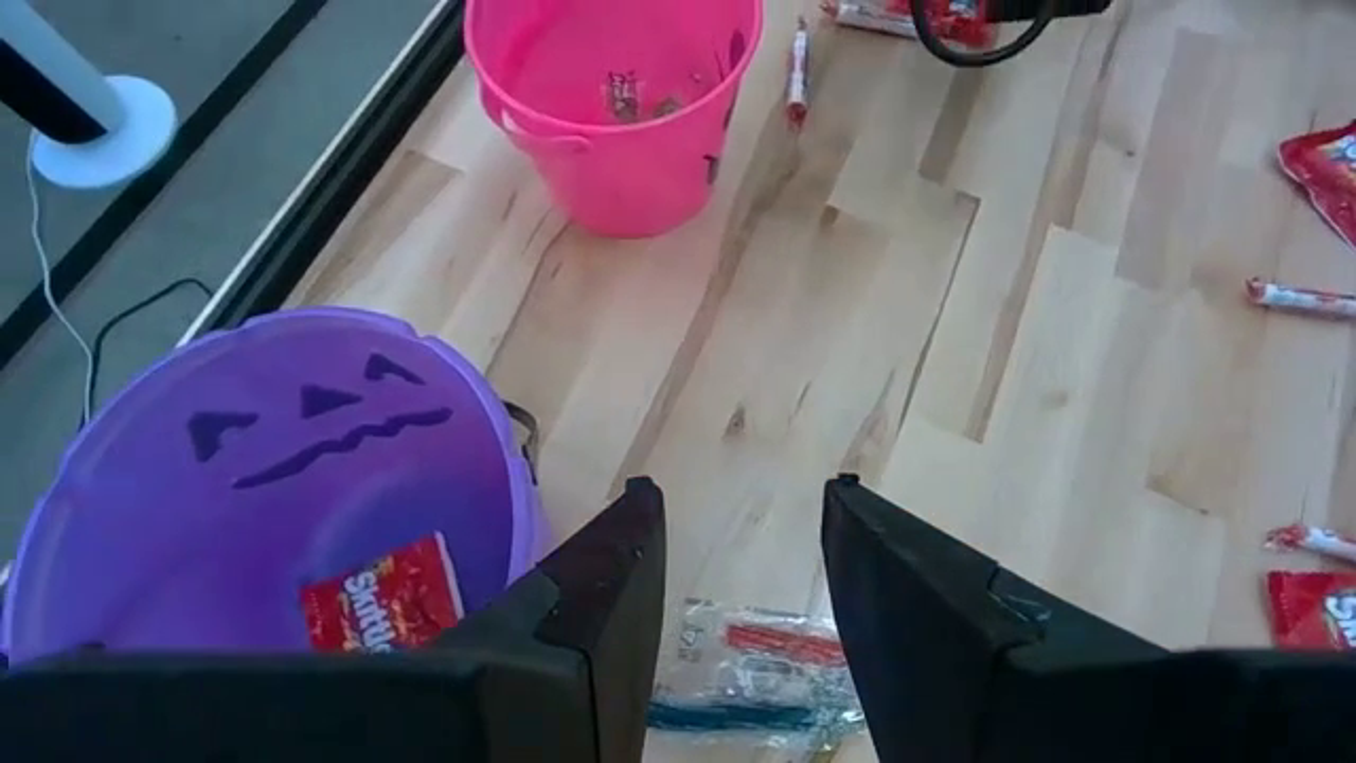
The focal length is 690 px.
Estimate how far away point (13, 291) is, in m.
1.378
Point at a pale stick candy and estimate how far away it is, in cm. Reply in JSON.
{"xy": [1274, 295], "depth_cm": 39.5}
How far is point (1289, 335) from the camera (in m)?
0.395
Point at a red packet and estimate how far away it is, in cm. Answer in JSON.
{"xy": [378, 611], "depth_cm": 32.8}
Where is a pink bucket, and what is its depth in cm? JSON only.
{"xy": [609, 73], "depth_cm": 43.5}
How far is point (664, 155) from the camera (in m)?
0.335
